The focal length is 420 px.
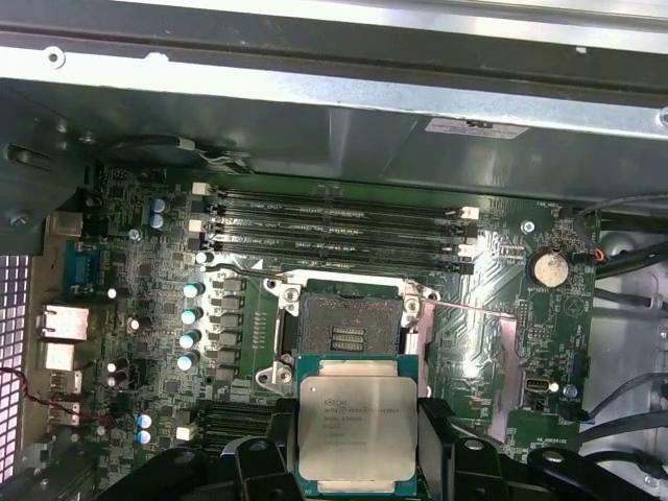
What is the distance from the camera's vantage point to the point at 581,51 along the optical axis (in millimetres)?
91

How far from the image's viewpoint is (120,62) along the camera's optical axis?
0.300 ft

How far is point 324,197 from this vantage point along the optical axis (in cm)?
24.1

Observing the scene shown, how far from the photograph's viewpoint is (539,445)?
246 mm

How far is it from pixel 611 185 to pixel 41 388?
0.306 metres

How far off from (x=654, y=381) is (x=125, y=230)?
341 mm

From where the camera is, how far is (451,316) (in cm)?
24.4

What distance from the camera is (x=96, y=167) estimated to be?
241mm

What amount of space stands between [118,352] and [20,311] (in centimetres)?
5.7

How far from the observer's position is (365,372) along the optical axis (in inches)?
6.04

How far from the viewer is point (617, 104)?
9.2 centimetres

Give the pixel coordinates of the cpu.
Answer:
[357, 432]

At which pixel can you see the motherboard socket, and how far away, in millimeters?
[344, 332], 241 millimeters

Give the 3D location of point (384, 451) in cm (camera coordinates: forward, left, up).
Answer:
(14.9, -1.9, -7.1)

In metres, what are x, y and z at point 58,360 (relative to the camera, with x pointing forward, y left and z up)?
(0.215, 0.143, -0.055)

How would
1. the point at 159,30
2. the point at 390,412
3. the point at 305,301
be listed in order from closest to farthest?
the point at 159,30
the point at 390,412
the point at 305,301

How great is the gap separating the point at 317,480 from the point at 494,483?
78mm

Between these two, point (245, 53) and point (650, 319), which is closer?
point (245, 53)

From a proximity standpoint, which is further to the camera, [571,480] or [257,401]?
[257,401]
